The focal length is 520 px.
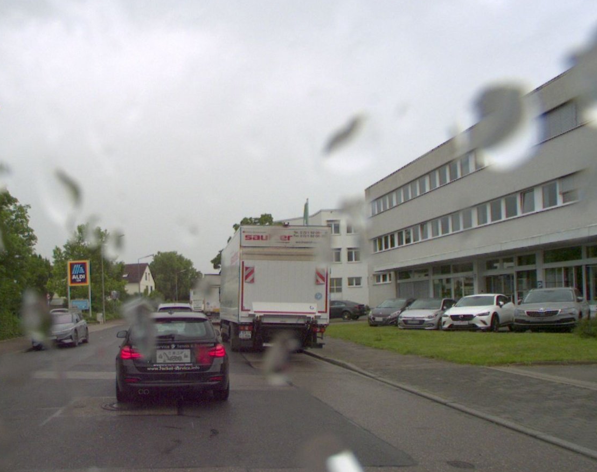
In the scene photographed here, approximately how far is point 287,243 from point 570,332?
30.8 ft

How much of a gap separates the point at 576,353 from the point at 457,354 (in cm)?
225

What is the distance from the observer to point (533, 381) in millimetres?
10154

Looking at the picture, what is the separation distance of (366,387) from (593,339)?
8263mm

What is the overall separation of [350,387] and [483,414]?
8.84ft

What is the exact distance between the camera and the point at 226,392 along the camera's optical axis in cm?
785

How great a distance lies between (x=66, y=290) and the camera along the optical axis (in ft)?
185

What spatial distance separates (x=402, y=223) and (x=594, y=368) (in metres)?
38.3

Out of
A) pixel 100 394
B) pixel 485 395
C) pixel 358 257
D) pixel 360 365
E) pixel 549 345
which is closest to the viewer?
pixel 100 394

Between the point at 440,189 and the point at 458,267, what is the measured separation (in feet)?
19.3

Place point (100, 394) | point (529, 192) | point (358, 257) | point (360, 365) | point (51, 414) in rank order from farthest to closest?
point (358, 257)
point (529, 192)
point (360, 365)
point (100, 394)
point (51, 414)

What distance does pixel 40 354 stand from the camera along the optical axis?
651 inches

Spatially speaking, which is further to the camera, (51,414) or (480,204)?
(480,204)

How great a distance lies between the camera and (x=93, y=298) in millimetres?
54497

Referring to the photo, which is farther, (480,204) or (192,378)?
(480,204)

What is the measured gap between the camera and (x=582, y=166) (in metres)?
30.7

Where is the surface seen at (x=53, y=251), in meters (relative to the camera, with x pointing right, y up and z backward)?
(-28.90, -1.53, -57.18)

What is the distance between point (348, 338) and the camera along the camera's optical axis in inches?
812

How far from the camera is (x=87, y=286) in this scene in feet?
177

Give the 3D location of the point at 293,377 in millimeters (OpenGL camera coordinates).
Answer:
(-172, -2969, -11210)

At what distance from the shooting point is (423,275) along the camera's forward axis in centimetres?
5131

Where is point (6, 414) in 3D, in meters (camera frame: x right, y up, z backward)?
(-4.11, -2.47, -6.46)

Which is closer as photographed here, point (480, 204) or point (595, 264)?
point (595, 264)
